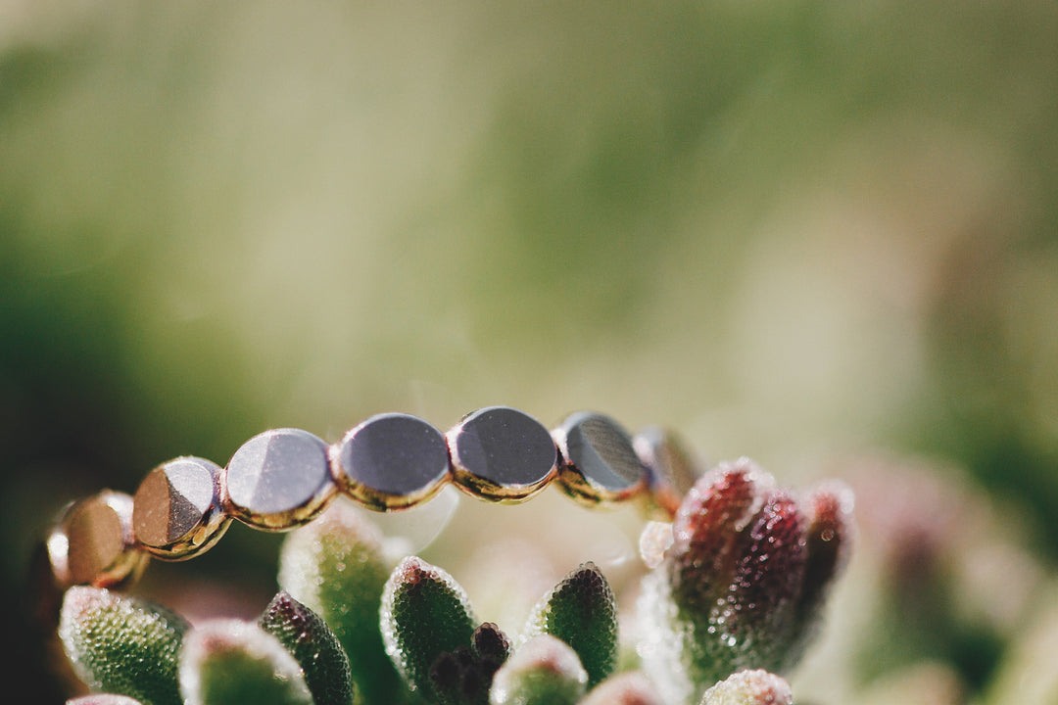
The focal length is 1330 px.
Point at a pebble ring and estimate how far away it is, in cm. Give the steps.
Pixel: (369, 480)
Edges: (52, 533), (676, 443)
Size in pixels = sqrt((676 - 52)^2 + (533 - 443)^2) = 630 px
Real size: about 2.0 cm
Depth = focal length * real size / size in pixels = 1330 * 2.0 / 630 = 4.2 cm
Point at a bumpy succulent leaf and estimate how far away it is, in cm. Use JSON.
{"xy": [820, 561], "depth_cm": 4.1}
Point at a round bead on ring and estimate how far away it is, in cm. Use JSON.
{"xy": [391, 462], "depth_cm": 4.0}
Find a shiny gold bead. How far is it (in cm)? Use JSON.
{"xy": [279, 480], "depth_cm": 4.0}
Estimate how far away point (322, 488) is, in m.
0.04
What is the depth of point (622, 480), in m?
0.04
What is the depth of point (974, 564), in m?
0.05
